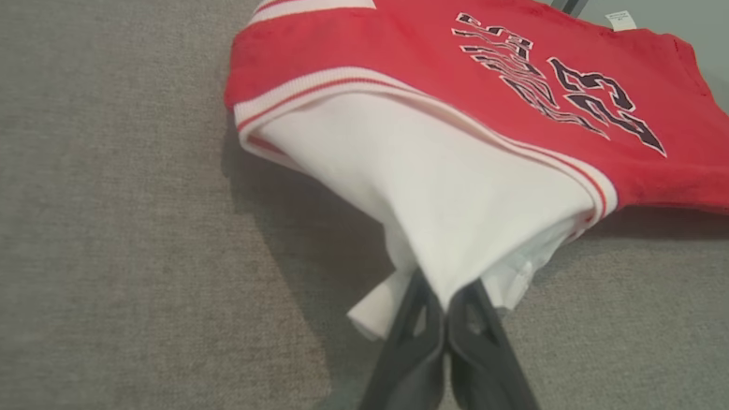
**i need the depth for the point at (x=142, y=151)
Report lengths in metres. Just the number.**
0.18

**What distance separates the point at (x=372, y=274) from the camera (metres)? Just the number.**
0.17

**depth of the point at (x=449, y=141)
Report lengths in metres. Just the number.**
0.14

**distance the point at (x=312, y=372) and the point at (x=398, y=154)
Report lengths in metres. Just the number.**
0.07

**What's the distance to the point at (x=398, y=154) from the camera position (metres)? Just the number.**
0.13

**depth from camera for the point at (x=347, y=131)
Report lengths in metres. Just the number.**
0.14

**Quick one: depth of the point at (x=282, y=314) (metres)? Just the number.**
0.16

